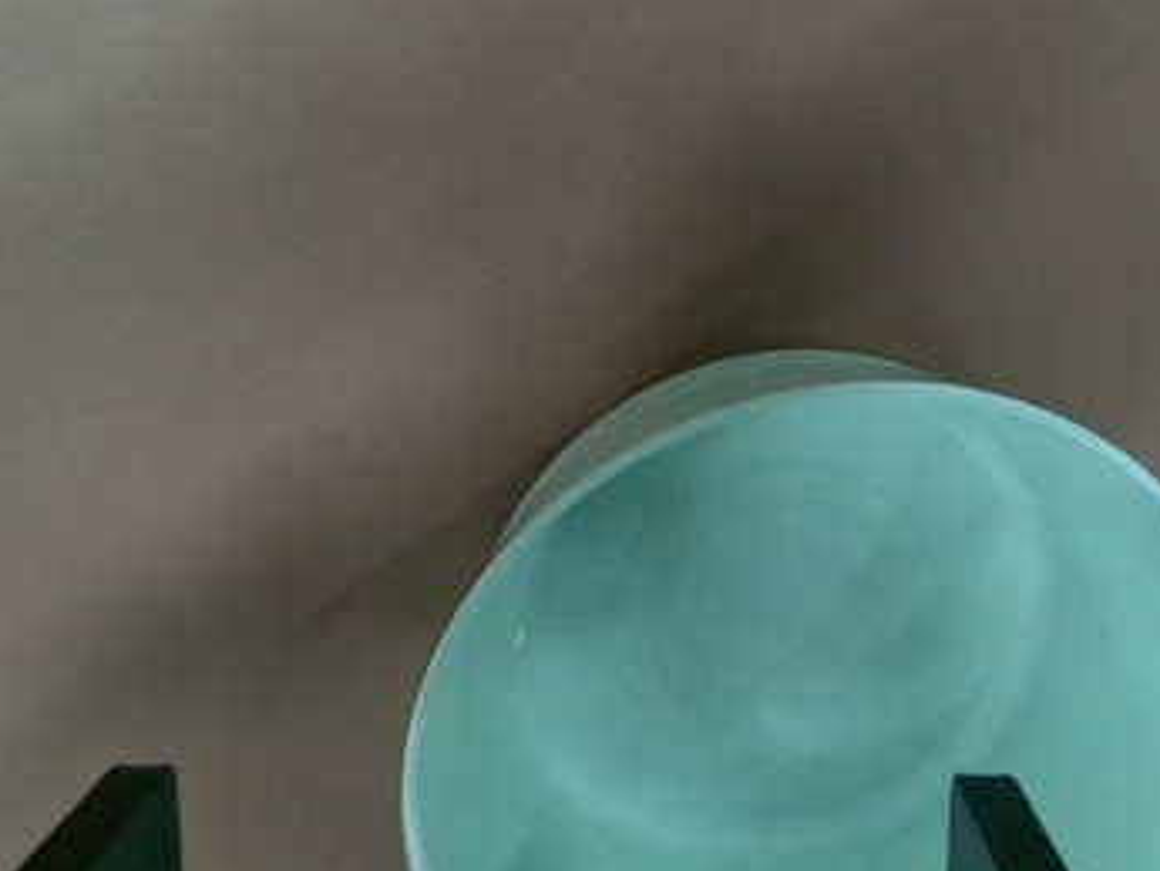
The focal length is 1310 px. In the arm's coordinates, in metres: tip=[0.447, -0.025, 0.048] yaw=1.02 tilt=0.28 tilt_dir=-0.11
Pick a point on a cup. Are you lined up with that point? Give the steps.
Cup: at (818, 583)
Going straight down, the gripper lands at: (551, 599)
Error right in the image ≈ 0.043 m
Error up in the image ≈ -0.001 m
Image right, in the arm's axes = (cos(yaw), sin(yaw)) = (cos(1.02), sin(1.02)) = (0.523, 0.852)
Image up, in the arm's axes = (-sin(yaw), cos(yaw)) = (-0.852, 0.523)
Move = error right × image right + error up × image up = 0.043 × (0.523, 0.852) + (-0.001) × (-0.852, 0.523) = (0.023, 0.036) m
Goal = tip + move = (0.447, -0.025) + (0.023, 0.036) = (0.470, 0.011) m
Length of the move = √(0.023² + 0.036²) = 0.043 m
Lined up (within 0.02 m)? 0.043 ≥ 0.02, so no
